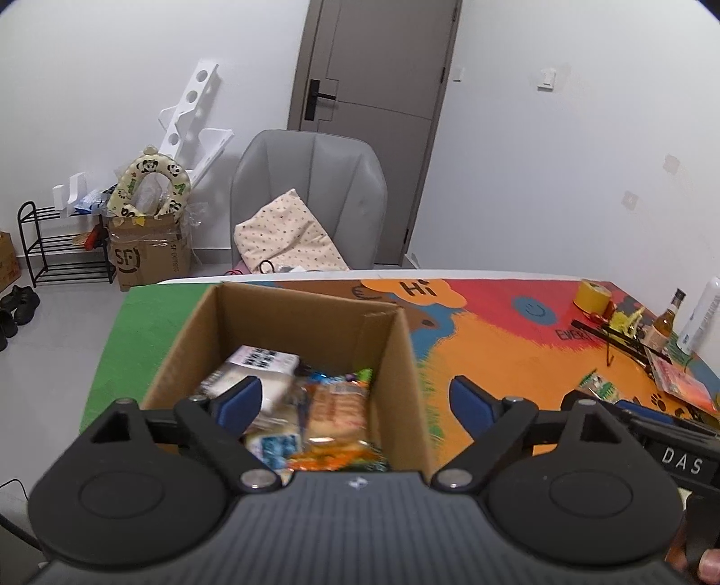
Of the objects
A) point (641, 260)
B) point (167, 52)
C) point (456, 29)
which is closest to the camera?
point (641, 260)

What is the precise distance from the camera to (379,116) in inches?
67.49

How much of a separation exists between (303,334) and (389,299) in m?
0.228

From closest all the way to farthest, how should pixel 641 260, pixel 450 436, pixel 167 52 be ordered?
pixel 450 436 → pixel 641 260 → pixel 167 52

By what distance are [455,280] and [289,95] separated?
1.509 meters

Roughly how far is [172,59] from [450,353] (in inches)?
73.04

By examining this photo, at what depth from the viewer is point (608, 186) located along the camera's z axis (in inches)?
32.97

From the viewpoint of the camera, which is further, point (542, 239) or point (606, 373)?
point (542, 239)

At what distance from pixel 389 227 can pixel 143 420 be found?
2151 mm

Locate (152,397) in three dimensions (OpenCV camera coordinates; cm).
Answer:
(-11.1, 5.2, 15.3)

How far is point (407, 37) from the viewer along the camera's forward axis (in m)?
1.464

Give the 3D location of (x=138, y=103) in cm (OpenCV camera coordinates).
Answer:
(-114.4, -103.9, 124.9)

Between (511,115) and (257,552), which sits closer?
(257,552)

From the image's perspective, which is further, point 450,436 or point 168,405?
point 450,436

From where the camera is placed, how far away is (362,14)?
4.363 ft

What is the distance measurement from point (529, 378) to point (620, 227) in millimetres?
836

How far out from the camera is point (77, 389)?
3.165 ft

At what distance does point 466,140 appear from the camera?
5.133 ft

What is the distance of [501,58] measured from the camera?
3.947ft

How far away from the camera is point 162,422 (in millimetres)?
84

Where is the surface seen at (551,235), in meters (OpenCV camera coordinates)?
(0.744, -0.253, 1.118)

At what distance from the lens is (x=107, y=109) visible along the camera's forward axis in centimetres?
118.8

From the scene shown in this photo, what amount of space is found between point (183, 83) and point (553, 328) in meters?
1.868
